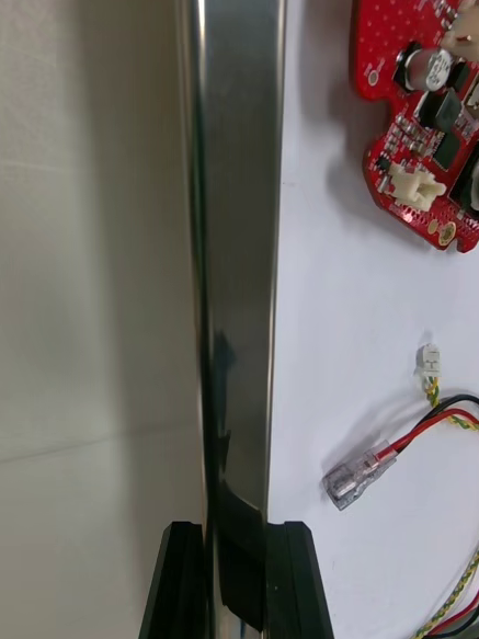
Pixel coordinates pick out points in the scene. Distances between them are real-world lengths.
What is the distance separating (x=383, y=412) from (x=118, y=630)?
13.3 cm

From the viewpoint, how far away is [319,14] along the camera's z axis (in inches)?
4.27

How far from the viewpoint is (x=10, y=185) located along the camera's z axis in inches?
3.68

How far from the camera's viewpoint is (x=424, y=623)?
0.864 ft

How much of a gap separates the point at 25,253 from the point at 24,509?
0.08 metres

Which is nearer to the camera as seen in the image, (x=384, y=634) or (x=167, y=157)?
(x=167, y=157)

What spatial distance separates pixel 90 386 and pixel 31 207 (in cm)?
4.9

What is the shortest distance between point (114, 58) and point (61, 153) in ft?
0.08

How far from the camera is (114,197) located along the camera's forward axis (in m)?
0.10

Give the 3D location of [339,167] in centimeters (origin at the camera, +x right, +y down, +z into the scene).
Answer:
(2.9, -4.5, 12.7)

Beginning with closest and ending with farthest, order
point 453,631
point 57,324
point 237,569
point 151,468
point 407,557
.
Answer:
point 237,569
point 57,324
point 151,468
point 407,557
point 453,631

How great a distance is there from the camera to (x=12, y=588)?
0.14m

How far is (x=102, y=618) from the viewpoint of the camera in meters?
0.16

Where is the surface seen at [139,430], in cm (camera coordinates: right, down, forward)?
(-3.0, 3.3, 13.0)

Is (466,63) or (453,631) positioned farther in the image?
(453,631)

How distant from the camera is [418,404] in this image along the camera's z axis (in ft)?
0.60

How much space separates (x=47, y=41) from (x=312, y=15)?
64mm

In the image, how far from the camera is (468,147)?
13.5 centimetres

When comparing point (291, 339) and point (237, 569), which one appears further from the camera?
point (291, 339)

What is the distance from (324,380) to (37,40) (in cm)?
12.8

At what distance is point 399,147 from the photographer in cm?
12.5

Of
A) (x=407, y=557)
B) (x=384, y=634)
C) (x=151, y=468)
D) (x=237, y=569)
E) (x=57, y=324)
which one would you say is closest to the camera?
(x=237, y=569)

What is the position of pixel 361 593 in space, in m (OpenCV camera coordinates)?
(0.064, 0.143, 0.222)
